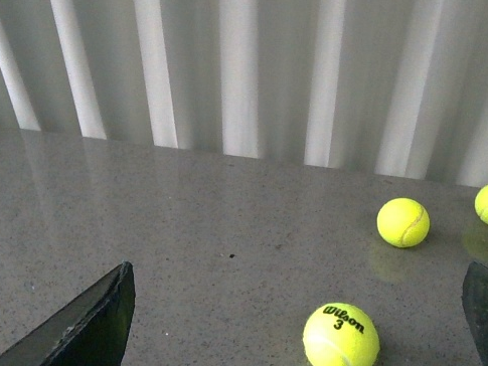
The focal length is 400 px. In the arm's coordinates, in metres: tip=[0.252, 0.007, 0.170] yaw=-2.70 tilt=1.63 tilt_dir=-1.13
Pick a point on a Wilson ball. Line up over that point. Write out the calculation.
Wilson ball: at (340, 334)
Where the gripper would land: below the image
Gap right in the image ≈ 0.070 m
Gap up in the image ≈ 0.180 m
Image right, in the arm's axes = (cos(yaw), sin(yaw)) = (cos(-2.70), sin(-2.70)) = (-0.904, -0.427)
Image up, in the arm's axes = (-sin(yaw), cos(yaw)) = (0.427, -0.904)
Move = gap right × image right + gap up × image up = 0.070 × (-0.904, -0.427) + 0.180 × (0.427, -0.904) = (0.014, -0.193) m
New position = tip + move = (0.252, 0.007) + (0.014, -0.193) = (0.266, -0.186) m
Length of the move = √(0.014² + (-0.193)²) = 0.194 m
Lined up already (within 0.02 m)? 0.194 ≥ 0.02, so no
